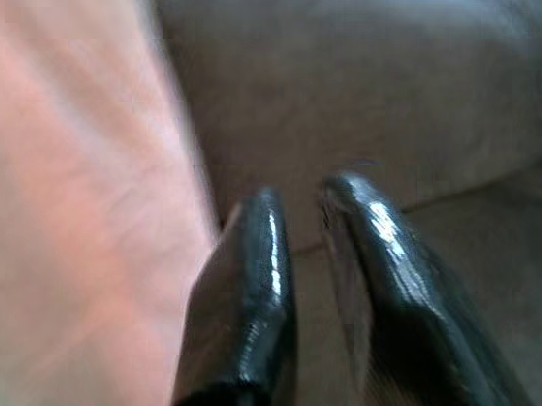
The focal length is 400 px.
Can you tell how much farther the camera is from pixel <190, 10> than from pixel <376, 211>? 0.275 metres.
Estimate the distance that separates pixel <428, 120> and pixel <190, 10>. 0.248 metres.
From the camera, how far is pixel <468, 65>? 0.423 metres.
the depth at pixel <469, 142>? 0.441 metres.
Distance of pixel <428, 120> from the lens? 0.397 metres.
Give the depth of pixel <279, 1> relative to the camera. 0.359 metres.
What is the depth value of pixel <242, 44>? 0.333 metres.
